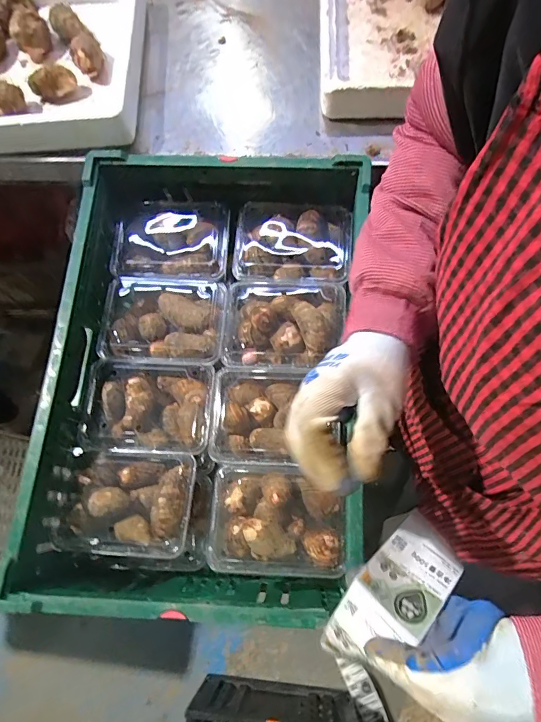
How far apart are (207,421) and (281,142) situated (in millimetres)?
423

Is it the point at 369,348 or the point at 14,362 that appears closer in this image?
the point at 369,348

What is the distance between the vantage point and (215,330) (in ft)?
2.01

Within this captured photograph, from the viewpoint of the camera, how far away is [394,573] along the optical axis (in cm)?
30.6

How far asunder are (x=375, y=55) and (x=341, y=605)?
75.1 cm

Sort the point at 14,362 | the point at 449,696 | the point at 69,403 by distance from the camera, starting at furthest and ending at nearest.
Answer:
the point at 14,362, the point at 69,403, the point at 449,696

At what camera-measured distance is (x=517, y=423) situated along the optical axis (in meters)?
0.22

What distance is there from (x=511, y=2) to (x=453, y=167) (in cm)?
14.6

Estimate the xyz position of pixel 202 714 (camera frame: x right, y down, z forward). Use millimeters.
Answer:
(-158, 821, 839)

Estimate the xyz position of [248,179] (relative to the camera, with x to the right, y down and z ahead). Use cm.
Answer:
(-2.9, -25.8, 63.6)

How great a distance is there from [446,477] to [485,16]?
1.217 ft

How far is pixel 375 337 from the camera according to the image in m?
0.31

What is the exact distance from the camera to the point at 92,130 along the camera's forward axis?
662 mm

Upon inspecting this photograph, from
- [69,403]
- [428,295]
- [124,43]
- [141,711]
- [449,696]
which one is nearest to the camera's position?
[449,696]

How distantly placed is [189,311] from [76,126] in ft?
0.99

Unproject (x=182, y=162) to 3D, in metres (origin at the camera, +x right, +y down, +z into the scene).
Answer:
(-0.123, -0.277, 0.634)

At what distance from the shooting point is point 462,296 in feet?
0.81

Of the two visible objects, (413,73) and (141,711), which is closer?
(413,73)

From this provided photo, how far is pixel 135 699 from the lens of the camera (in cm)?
104.8

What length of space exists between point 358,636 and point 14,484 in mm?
891

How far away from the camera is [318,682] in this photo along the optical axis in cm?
101.4

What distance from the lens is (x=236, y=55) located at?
71.7cm
